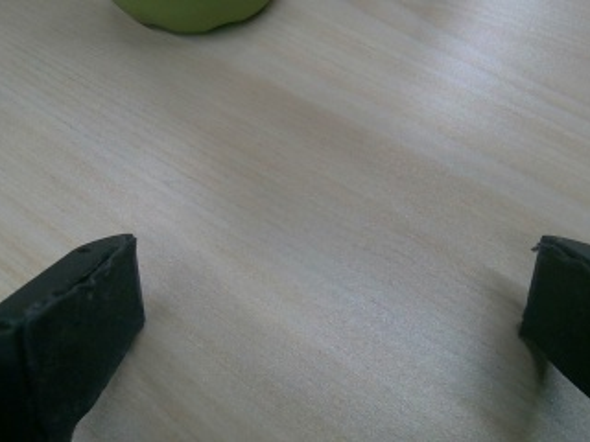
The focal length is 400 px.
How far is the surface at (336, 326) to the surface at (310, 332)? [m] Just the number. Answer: 0.007
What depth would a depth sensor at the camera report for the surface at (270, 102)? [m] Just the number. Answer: 0.131
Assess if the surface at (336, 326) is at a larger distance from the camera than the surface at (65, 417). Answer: Yes
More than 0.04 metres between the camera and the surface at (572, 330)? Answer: Yes
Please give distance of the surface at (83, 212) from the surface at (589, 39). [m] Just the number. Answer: 0.182
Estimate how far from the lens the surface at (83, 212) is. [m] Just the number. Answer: 0.112
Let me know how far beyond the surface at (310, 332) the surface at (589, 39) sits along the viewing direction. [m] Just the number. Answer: 0.048
